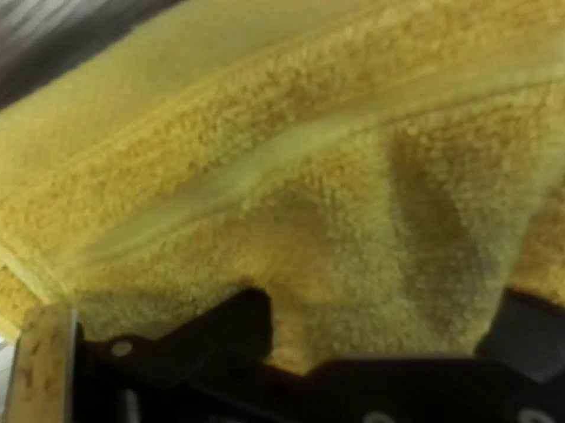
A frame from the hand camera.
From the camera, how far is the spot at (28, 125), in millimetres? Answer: 114 mm
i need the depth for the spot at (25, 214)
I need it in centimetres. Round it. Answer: 12 cm
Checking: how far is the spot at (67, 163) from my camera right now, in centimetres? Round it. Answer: 11 cm
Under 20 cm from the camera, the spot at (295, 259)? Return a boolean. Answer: true
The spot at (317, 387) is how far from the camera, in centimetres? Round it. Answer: 8 cm
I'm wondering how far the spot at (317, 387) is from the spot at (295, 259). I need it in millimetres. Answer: 50 mm
